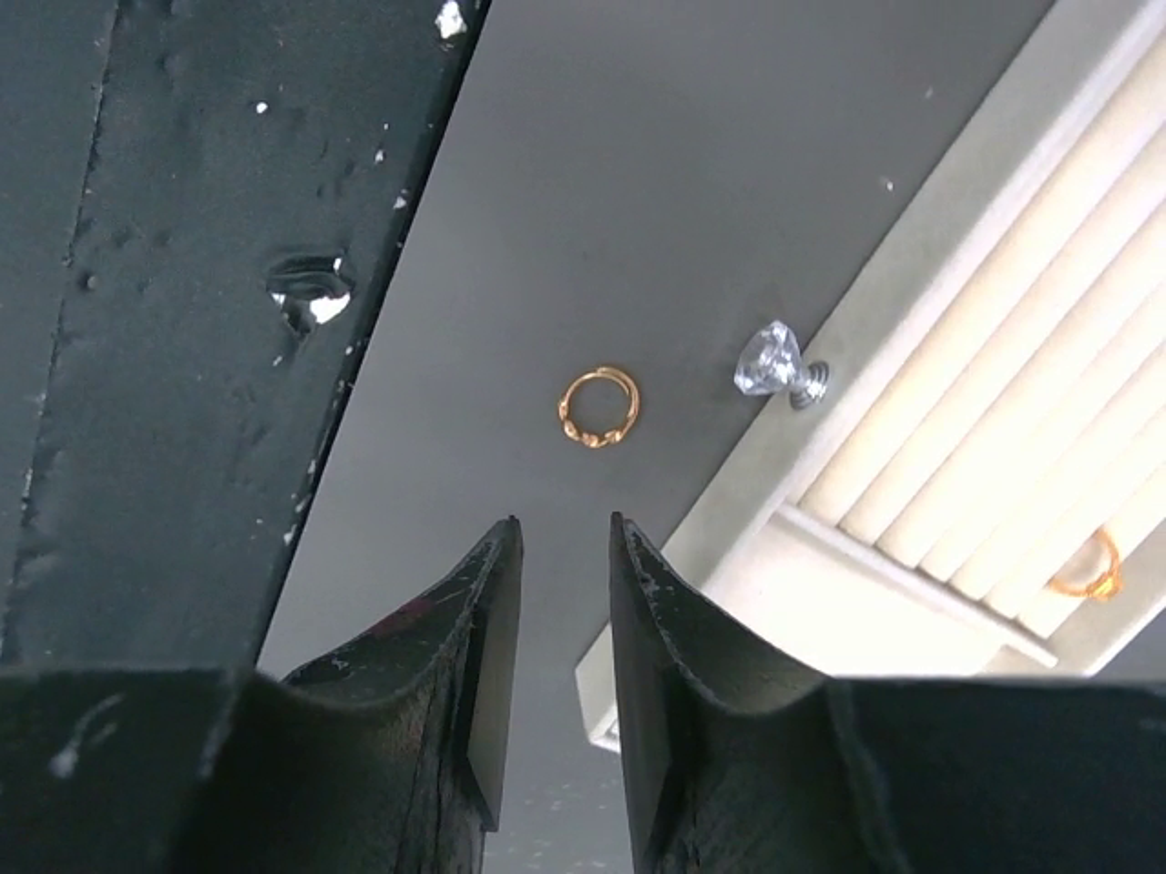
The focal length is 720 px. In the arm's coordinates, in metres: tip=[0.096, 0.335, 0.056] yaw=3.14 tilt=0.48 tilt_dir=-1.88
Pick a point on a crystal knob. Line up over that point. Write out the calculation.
Crystal knob: pixel (771, 365)
Spot straight below the gripper: (539, 448)
Error right in the image: about 0.053 m
Error up in the image: about 0.028 m
Image right, in the arm's axes = (cos(yaw), sin(yaw)) = (cos(3.14), sin(3.14)) = (-1.000, 0.002)
Image up, in the arm's axes = (-sin(yaw), cos(yaw)) = (-0.002, -1.000)
Move = error right * image right + error up * image up = 0.053 * (-1.000, 0.002) + 0.028 * (-0.002, -1.000) = (-0.053, -0.028) m
Goal = tip + move = (0.096, 0.335) + (-0.053, -0.028) = (0.043, 0.307) m
Length of the move = sqrt((-0.053)^2 + (-0.028)^2) = 0.060 m
Already lined up (within 0.02 m)? 0.060 >= 0.02, so no
